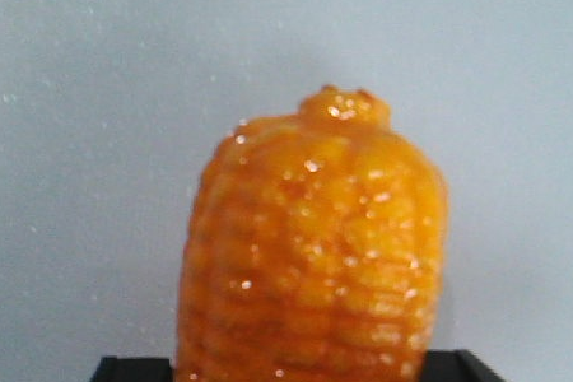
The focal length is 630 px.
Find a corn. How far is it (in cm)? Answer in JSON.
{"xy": [312, 271], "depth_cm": 8.5}
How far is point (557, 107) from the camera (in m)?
0.147
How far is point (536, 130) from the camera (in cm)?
14.8
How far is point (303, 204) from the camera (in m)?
0.085
